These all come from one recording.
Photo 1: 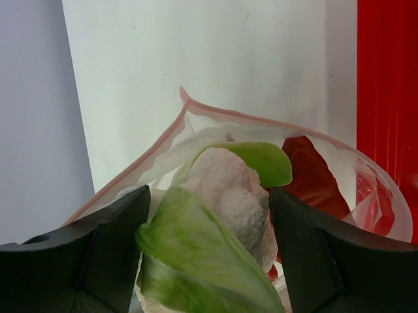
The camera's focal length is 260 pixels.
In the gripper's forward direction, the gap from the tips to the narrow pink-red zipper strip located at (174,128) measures 22 cm.
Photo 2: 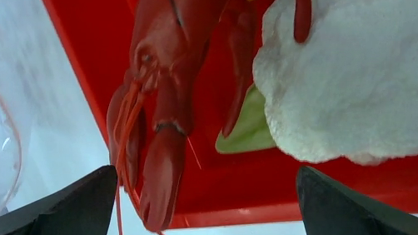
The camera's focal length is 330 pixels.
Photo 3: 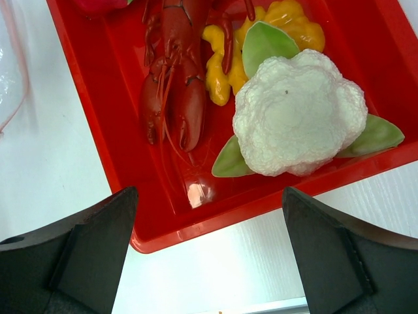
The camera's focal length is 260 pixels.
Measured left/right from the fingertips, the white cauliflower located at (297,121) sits 7 cm to the right.
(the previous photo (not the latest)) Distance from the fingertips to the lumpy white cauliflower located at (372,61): 9 cm.
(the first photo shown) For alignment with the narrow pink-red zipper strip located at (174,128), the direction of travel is left.
